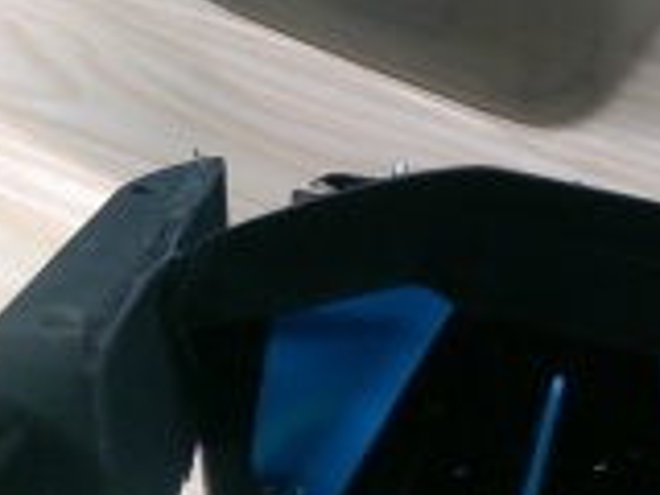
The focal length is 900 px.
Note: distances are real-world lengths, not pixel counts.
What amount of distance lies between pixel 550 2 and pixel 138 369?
0.21 m

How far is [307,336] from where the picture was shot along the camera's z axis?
0.08 m

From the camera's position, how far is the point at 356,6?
313mm

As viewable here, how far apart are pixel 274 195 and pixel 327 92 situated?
52 millimetres

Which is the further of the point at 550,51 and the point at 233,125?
the point at 233,125

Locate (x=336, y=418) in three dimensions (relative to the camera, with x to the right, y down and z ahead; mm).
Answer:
(1, 14, 78)

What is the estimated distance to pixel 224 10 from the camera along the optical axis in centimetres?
38.1

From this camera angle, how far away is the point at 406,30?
30.7 cm

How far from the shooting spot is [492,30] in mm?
279

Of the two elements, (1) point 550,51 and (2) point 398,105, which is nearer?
(1) point 550,51

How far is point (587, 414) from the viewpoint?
2.92 inches

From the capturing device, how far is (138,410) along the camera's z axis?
0.07 metres

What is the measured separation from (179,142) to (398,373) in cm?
27.3

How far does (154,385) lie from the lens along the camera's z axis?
7.8 centimetres

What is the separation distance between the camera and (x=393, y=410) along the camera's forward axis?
7.7cm

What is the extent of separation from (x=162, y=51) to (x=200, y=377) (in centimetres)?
30.9

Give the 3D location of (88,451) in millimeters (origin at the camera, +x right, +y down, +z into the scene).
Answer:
(-18, 15, 71)

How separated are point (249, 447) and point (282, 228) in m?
0.02

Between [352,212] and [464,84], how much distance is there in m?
0.25

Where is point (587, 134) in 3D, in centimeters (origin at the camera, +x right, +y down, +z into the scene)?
(8.9, -3.9, 30.1)
